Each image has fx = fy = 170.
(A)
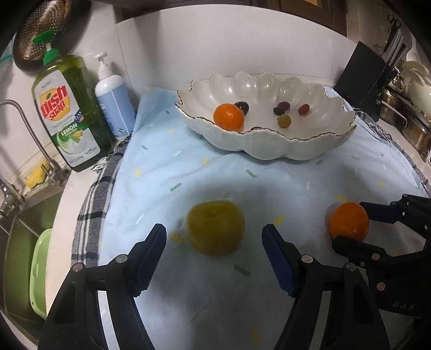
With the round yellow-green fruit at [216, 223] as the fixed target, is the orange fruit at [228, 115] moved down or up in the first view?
Down.

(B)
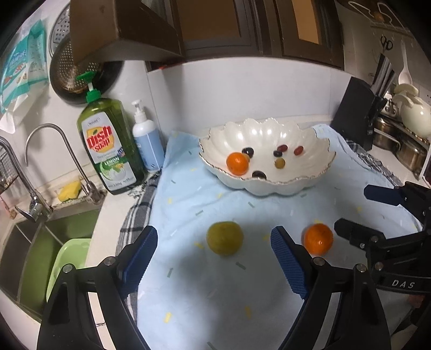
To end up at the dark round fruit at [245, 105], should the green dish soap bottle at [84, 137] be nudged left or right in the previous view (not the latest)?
Right.

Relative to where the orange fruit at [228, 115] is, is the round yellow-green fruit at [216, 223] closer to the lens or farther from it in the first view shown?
Closer.

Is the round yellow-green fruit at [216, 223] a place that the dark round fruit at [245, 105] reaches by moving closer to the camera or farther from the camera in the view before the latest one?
Closer.

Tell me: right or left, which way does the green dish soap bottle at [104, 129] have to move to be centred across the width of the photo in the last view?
Right.

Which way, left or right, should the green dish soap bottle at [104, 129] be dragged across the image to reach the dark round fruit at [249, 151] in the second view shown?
Right.

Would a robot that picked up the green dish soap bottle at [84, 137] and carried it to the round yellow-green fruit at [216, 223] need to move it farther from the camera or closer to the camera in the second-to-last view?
Closer.

